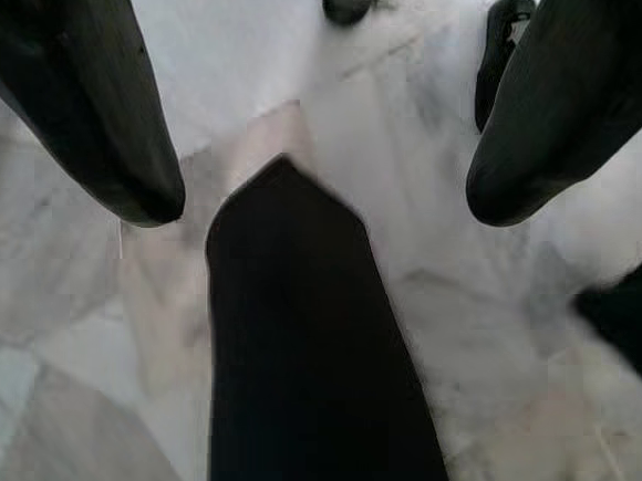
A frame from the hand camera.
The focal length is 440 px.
Is the spot at <510, 20> or is the spot at <487, 302> the farther one from the camera?
=> The spot at <487, 302> is deeper.
depth from camera for the marble floor @ <297, 74>
Report lengths in inches.
=> 23.5in or so.
camera to the spot at <530, 452> distance pls
Report lengths in inches.
=> About 29.4in from the camera.
does the spot at <338, 163> sit further than 13in away from the lens
Return a boolean.
=> True
Depth of the spot at <534, 207> from the viewer in inches?
=> The spot at <534, 207> sits about 3.8in away.
Which is further into the scene, the spot at <396, 262> or the spot at <613, 466>?
=> It would be the spot at <613, 466>.
I'm wondering how far the spot at <338, 163> is from the spot at <530, 452>. Report lengths in inches.
=> My estimate is 23.3in.
Give the 3D distance separating the spot at <487, 302> and the spot at <534, 207>. Report lengths in inches.
=> Looks like 24.1in.
